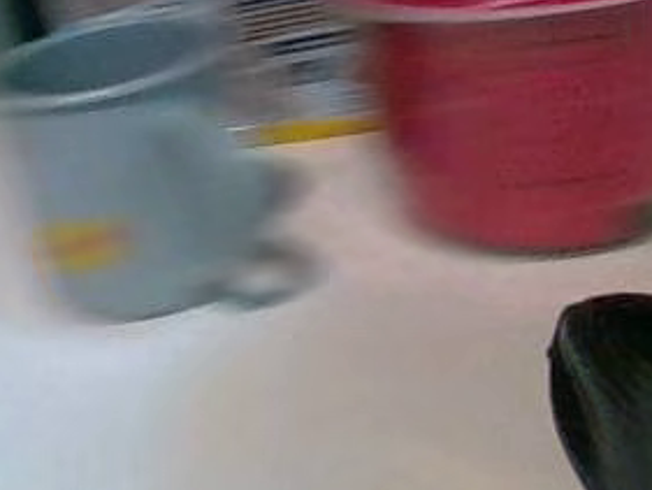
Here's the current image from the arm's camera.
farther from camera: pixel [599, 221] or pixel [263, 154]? pixel [263, 154]
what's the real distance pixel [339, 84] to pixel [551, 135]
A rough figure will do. ~138 mm
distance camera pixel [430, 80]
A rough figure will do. ~286 mm
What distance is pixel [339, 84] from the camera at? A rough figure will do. ~402 mm
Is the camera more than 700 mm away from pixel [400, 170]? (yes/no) no
